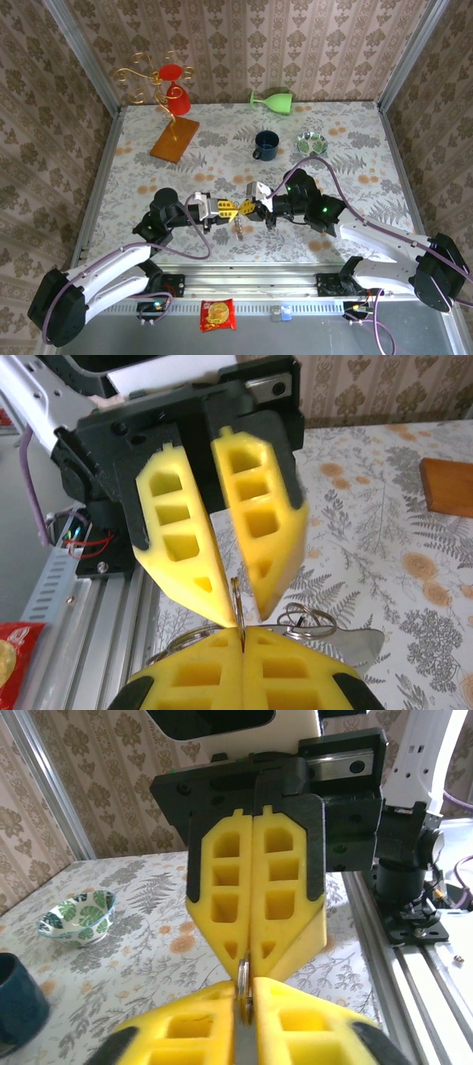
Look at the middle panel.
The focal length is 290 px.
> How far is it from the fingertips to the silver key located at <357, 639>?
around 9.5 inches
